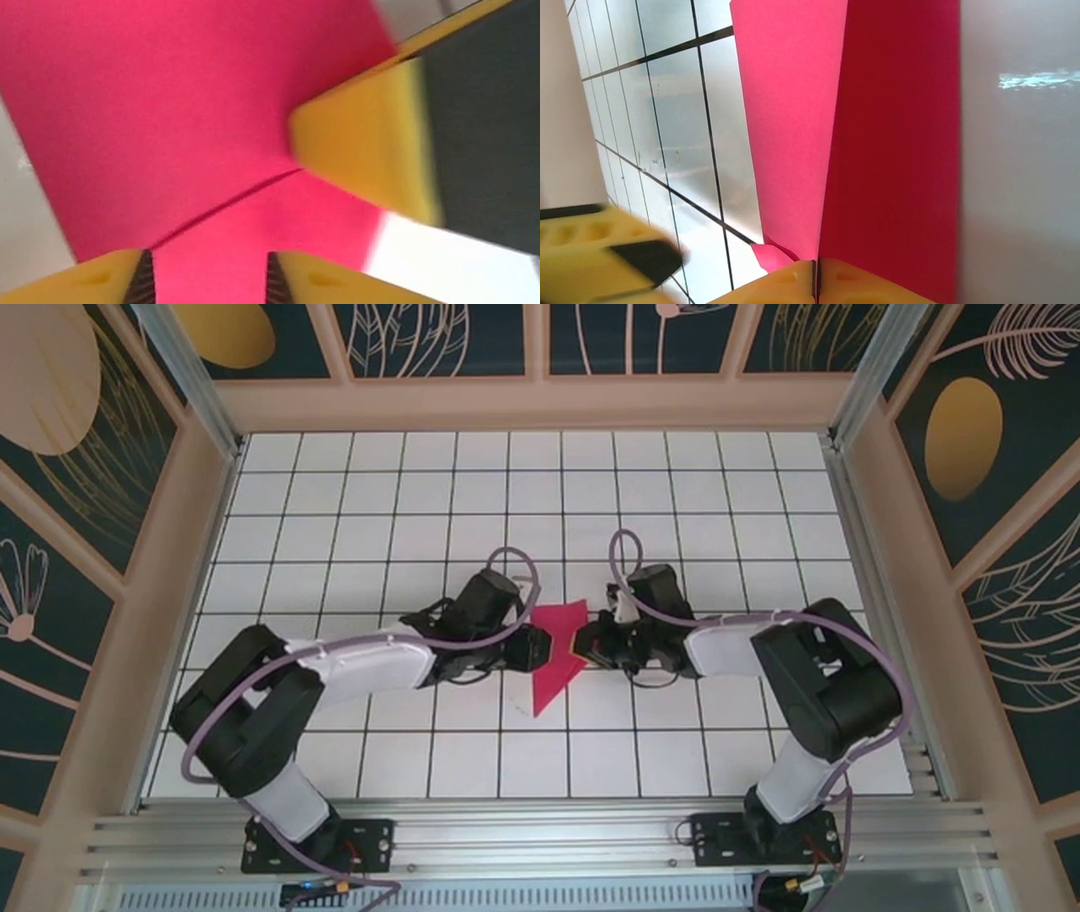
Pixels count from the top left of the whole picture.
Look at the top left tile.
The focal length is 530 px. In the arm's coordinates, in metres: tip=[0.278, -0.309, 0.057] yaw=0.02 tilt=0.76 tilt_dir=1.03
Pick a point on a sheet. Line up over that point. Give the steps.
Sheet: pixel (152, 24)
Spot straight below the gripper: (126, 242)
Gap right in the picture ≈ 0.006 m
Gap up in the picture ≈ 0.058 m
Picture right, in the arm's axes = (cos(yaw), sin(yaw)) = (cos(0.02), sin(0.02)) = (1.000, 0.020)
Picture up, in the arm's axes = (-sin(yaw), cos(yaw)) = (-0.020, 1.000)
Move = gap right × picture right + gap up × picture up = 0.006 × (1.000, 0.020) + 0.058 × (-0.020, 1.000) = (0.005, 0.058) m
New position = tip + move = (0.278, -0.309) + (0.005, 0.058) = (0.283, -0.251) m
Distance to move = √(0.005² + 0.058²) = 0.058 m
Lined up before moving (within 0.02 m)? 0.058 ≥ 0.02, so no
